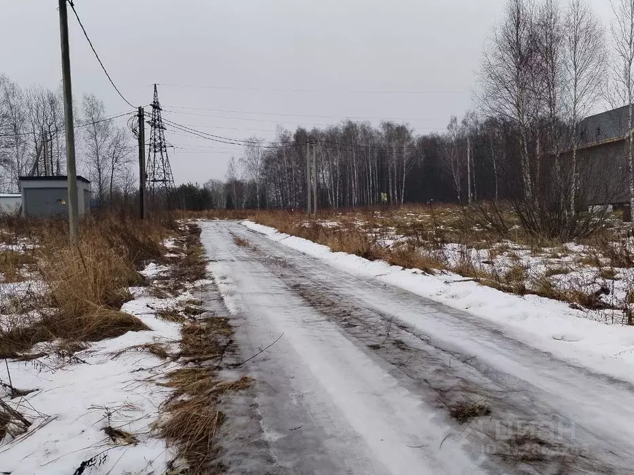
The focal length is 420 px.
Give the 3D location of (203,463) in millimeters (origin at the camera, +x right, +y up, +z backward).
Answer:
(-634, -1266, -2336)

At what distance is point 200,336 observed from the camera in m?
4.71

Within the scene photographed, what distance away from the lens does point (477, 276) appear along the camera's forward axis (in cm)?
750

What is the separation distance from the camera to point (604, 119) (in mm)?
28603

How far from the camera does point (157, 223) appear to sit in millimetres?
20710

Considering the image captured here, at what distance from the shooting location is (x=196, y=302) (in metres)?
6.42

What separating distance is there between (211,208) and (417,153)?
3306cm

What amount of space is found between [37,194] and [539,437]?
29.6 meters

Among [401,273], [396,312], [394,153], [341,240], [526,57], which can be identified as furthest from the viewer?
[394,153]

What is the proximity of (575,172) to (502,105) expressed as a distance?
5698 millimetres

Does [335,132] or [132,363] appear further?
[335,132]

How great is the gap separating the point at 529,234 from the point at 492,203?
5.80 feet

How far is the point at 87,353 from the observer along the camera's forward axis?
4.13m

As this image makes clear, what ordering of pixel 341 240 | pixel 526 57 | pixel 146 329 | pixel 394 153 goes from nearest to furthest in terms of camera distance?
pixel 146 329 → pixel 341 240 → pixel 526 57 → pixel 394 153

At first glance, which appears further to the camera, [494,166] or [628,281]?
[494,166]

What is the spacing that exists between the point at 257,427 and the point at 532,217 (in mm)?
12736

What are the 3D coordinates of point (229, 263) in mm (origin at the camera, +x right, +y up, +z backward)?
(-2219, -657, -10673)

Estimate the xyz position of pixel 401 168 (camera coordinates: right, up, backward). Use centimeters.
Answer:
(1190, 977, -6039)

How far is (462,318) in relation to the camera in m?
5.44

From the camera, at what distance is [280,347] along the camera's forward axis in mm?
4362

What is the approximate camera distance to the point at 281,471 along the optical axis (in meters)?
2.28

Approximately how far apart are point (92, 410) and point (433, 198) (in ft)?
222

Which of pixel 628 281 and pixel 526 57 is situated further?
pixel 526 57
